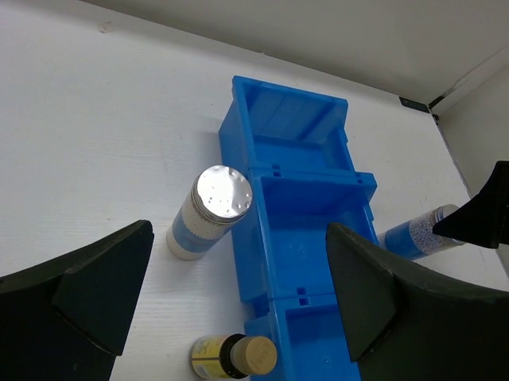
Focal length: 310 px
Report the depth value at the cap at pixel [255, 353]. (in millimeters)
243 mm
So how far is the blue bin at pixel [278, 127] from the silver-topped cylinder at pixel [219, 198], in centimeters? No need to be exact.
29 cm
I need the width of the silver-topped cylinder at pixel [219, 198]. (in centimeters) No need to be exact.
6 cm
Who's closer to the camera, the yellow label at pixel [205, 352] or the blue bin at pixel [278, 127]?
The yellow label
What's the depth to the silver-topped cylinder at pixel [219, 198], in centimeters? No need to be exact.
30 cm
